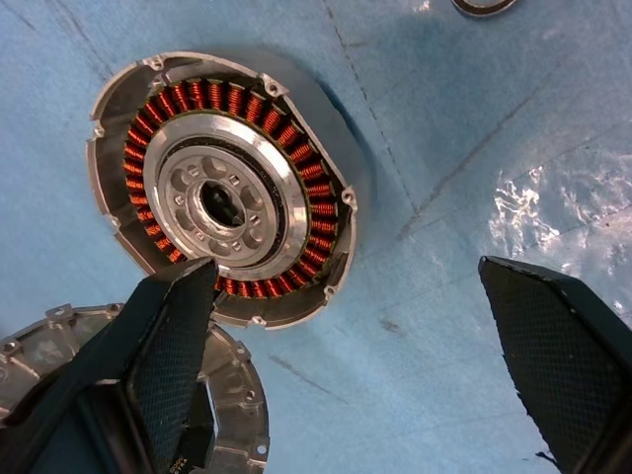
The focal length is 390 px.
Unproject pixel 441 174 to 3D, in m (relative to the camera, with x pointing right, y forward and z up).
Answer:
(0.041, 0.128, 0.022)

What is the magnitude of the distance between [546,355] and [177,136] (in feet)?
0.378

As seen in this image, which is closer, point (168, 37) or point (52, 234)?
point (168, 37)

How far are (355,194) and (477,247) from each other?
0.172 ft

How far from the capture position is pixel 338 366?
197mm

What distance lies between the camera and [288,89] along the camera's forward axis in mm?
105

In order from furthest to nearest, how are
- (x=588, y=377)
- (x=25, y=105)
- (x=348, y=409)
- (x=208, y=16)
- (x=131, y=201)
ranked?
(x=348, y=409), (x=25, y=105), (x=131, y=201), (x=208, y=16), (x=588, y=377)

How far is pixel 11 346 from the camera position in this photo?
11.7 centimetres

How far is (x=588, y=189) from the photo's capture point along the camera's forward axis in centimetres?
11.5

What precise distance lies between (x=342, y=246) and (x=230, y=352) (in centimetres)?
5.9

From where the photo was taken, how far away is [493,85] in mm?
109

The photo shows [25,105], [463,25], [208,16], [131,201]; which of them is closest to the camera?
[463,25]

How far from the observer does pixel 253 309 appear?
15.3 cm

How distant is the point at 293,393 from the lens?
223 millimetres

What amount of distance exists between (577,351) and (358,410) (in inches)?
6.46

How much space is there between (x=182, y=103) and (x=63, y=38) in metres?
0.074

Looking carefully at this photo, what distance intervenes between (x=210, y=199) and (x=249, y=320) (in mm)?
49

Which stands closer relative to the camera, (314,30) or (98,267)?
(314,30)

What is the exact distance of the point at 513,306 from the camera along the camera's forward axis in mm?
87

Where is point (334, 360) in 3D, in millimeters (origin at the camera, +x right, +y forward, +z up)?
(9, 196, -61)

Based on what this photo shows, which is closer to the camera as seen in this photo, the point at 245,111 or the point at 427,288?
the point at 245,111

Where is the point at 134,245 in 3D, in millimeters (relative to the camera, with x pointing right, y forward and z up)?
(-72, 153, -2)

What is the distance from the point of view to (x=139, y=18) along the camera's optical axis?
0.134 meters
